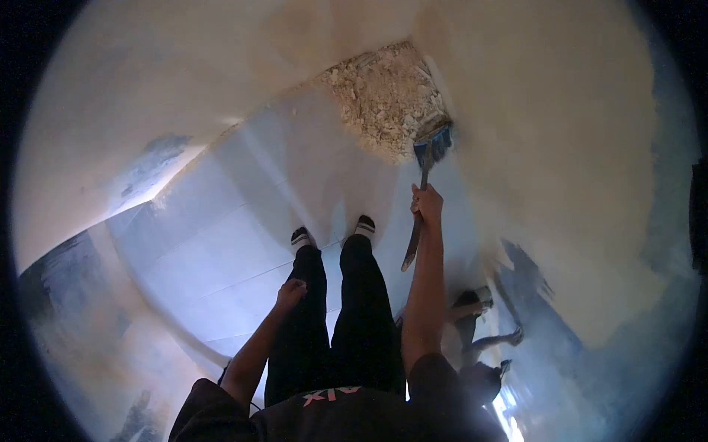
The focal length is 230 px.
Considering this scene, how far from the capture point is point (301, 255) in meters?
1.21

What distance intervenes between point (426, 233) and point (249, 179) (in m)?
1.01

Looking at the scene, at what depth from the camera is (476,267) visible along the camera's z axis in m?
1.26

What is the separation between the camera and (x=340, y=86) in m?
0.92

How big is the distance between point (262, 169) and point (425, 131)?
2.768ft

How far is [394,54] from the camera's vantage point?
0.85 meters

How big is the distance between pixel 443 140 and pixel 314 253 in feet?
2.89

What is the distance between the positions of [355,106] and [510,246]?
0.94m

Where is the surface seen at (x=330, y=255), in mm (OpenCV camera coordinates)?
(-123, 179, 1174)

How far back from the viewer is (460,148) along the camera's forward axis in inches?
38.80

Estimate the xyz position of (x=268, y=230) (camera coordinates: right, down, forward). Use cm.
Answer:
(-47.1, 5.4, 119.4)

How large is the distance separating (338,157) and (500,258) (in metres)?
0.95

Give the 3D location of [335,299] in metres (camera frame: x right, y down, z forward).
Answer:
(-0.083, 0.342, 0.943)

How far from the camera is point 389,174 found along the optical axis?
1082 mm

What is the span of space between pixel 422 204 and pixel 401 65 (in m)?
0.79

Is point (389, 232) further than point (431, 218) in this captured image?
Yes

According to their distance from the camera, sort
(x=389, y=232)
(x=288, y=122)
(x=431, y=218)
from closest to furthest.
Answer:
(x=431, y=218)
(x=288, y=122)
(x=389, y=232)

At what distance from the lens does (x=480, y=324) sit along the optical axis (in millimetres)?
1455

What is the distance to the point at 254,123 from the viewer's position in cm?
101.3

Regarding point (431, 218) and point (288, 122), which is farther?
point (288, 122)

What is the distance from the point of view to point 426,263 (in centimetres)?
44.8

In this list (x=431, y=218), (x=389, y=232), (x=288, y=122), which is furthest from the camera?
(x=389, y=232)
